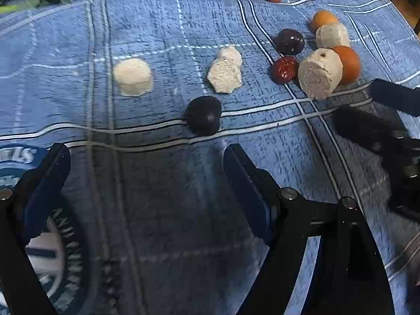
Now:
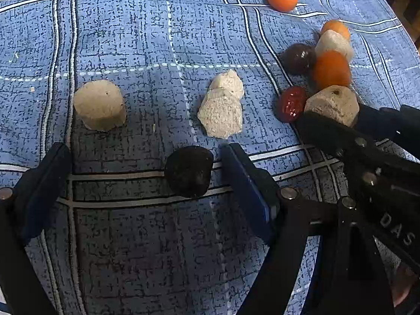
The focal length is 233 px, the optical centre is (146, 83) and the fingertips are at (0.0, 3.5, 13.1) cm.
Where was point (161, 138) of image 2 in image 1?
[181, 97]
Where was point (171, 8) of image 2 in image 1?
[180, 5]
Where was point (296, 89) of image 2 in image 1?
[286, 58]
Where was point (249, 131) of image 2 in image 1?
[248, 90]
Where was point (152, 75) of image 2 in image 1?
[171, 55]
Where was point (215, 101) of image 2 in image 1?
[219, 64]
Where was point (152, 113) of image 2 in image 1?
[173, 81]
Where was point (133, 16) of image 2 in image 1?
[152, 12]
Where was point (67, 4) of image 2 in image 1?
[98, 7]
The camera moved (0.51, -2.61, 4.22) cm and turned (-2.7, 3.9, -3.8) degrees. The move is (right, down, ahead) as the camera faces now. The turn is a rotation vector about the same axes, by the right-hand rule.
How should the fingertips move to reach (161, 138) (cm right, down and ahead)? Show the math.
In image 1: (181, 97)
Lens distortion: small
Corrected for the turn = (181, 97) rotated by (2.7, -3.9, 3.8) degrees = (164, 88)
Shift in y = 88 - 138 = -50 px
Pixels from centre = 88 - 83 = 5 px
Depth = (focal length * move down - pixels from centre * move ahead) / shift = (233 * (-2.61) - 5 * 4.22) / (-50) = (-608.13 - 21.1) / (-50) = -629.23 / (-50) = 12.6 cm
Right of the camera = (x - centre x) * depth / focal length = (161 - 146) * 12.6 / 233 = 0.8 cm
Down from the camera = (y - centre y) * depth / focal length = (138 - 83) * 12.6 / 233 = 3.0 cm
From the fingertips = (right, down, depth) - fingertips = (0.8, 3.0, 12.6) - (0.0, 3.5, 13.1) = (0.8, -0.5, -0.5) cm
Between the fingers? yes
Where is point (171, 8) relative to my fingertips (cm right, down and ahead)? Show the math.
In image 1: (180, 5)
Lens distortion: too large to triangulate
Estimated depth ≈ 16.7 cm
Right of the camera ≈ 1.8 cm
Down from the camera ≈ -5.6 cm
From the fingertips = (right, down, depth) - fingertips = (1.8, -5.6, 16.7) - (0.0, 3.5, 13.1) = (1.8, -9.1, 3.6) cm
Between the fingers? no
